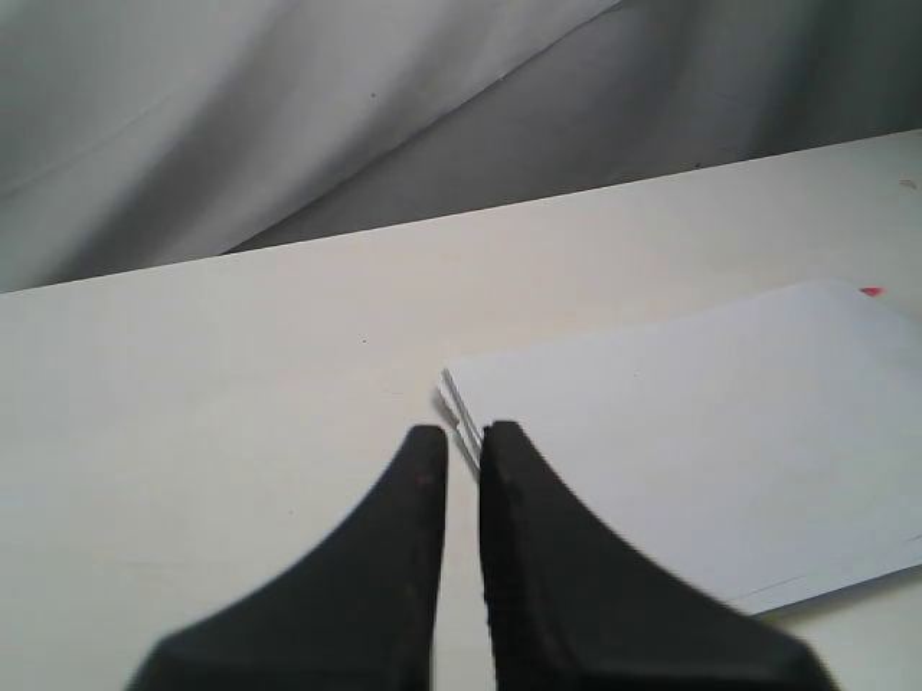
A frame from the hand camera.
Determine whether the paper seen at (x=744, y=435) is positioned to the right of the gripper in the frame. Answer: yes
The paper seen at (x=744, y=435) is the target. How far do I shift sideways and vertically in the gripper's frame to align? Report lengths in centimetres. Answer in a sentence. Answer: In the tool frame, pointing the fingers straight at the paper seen at (x=744, y=435) calls for a shift of 16.1cm right and 13.6cm down.
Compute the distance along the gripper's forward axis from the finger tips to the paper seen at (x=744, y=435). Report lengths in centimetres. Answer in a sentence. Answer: For the fingertips to be even with the paper seen at (x=744, y=435), the arm must advance 25.6cm.
